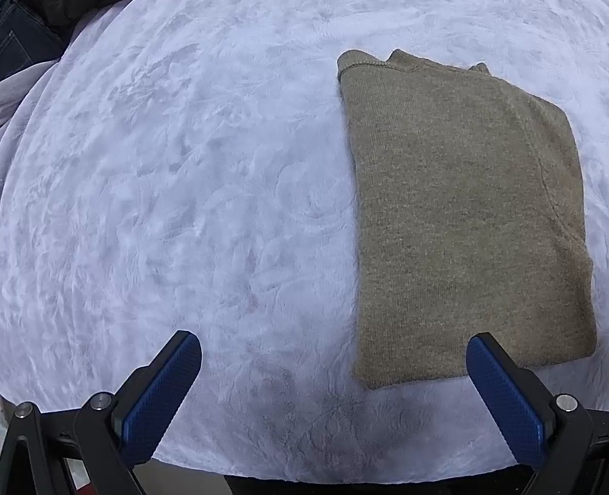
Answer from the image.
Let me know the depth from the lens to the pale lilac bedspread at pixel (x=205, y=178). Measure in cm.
31.2 cm.
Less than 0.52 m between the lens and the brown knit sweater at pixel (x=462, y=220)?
Yes.
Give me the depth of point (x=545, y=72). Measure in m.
0.260 m.
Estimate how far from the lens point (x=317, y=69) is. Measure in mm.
308 mm.
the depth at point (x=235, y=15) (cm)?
34.0 cm.
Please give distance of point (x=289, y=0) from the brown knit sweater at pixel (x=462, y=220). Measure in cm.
35.5 cm.
